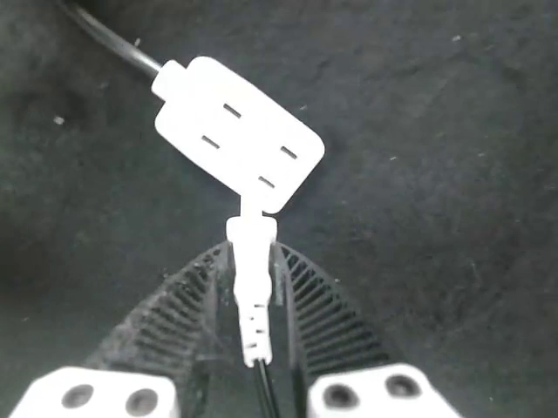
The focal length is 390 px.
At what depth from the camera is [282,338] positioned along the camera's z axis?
163 millimetres

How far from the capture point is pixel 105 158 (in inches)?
5.69

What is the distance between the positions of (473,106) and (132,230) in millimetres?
130

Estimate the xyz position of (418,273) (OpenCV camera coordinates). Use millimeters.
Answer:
(56, 27, 152)

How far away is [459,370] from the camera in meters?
0.164

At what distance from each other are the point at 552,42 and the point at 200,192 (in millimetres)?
128

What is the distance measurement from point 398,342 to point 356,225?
0.055 metres

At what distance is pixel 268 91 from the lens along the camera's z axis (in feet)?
0.443

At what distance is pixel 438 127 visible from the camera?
0.447 ft

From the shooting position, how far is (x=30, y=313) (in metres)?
0.165

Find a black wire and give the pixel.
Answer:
[105, 35]

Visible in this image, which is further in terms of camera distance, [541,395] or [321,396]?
[541,395]

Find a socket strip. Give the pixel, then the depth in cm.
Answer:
(235, 131), 13.1 cm

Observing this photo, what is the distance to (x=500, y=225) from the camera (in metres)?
0.146

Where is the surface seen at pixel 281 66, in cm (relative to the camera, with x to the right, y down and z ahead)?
(0.2, -4.6, 13.3)

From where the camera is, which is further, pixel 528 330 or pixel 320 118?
pixel 528 330

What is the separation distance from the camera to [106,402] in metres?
0.070

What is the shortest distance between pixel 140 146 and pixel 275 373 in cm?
10.8

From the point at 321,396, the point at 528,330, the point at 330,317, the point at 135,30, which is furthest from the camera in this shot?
the point at 528,330
